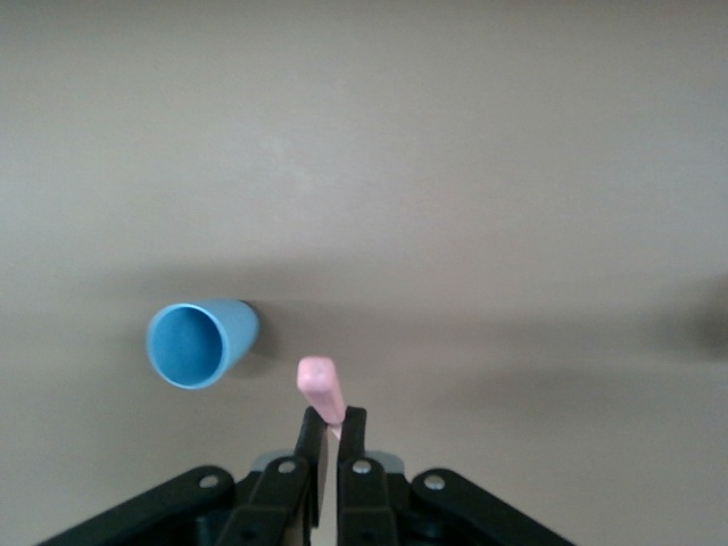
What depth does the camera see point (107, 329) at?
52.6 cm
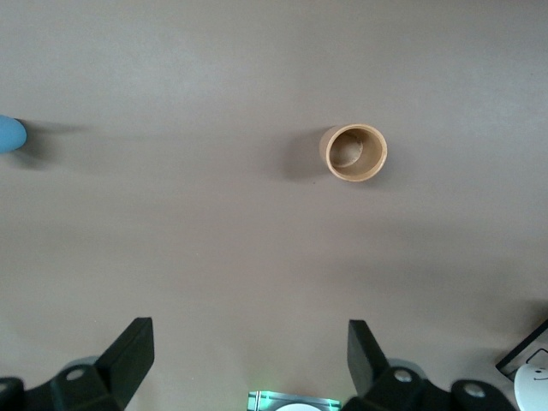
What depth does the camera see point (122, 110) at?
57.5 cm
